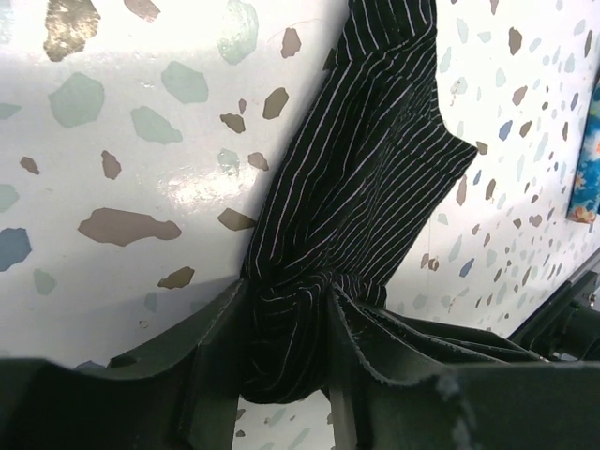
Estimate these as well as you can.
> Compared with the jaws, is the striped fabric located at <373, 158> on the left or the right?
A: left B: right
B
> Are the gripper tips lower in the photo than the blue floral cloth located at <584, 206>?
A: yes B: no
A
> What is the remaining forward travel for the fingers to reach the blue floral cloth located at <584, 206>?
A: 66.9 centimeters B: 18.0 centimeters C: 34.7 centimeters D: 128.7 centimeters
B
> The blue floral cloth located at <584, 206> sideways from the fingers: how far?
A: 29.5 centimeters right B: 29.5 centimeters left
A
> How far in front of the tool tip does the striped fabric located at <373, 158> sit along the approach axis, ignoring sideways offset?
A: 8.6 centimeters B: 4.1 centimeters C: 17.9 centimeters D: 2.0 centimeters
B
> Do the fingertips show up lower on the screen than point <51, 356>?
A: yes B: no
B
